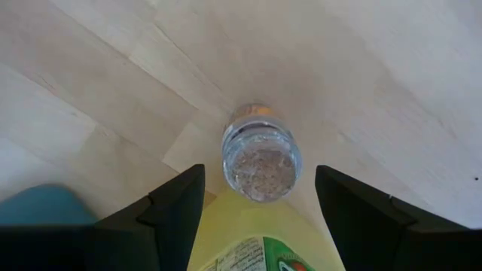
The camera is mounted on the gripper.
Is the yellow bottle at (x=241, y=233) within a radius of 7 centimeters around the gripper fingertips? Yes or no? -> yes
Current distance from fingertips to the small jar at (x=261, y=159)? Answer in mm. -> 7 millimeters
